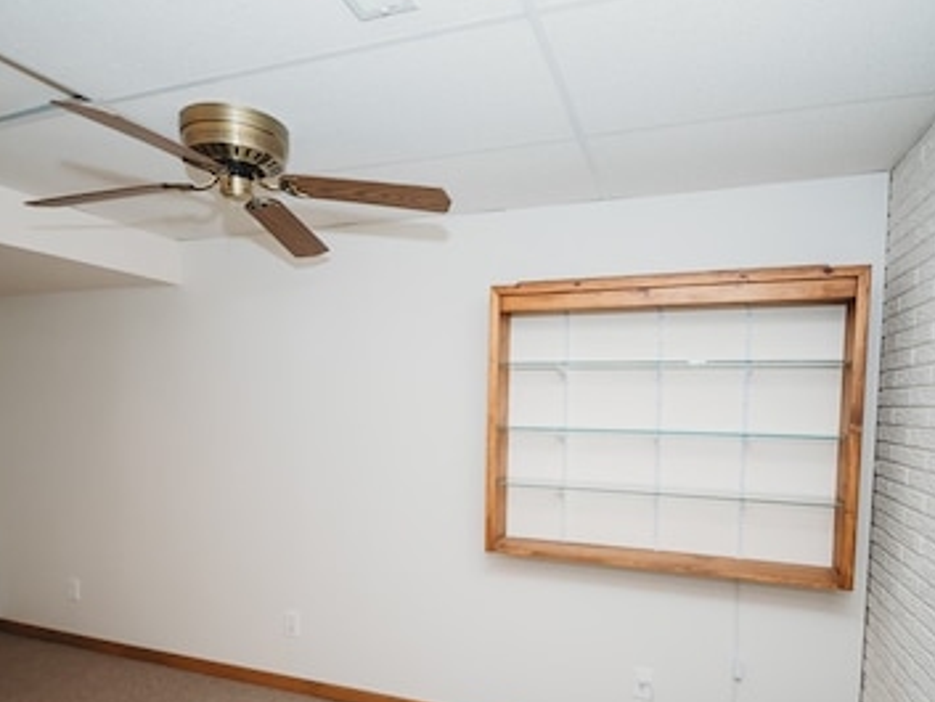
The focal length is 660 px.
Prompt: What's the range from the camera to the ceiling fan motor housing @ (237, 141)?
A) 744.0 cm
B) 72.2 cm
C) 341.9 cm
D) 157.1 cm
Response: D)

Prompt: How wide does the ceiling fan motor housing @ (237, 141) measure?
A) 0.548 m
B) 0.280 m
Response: B)

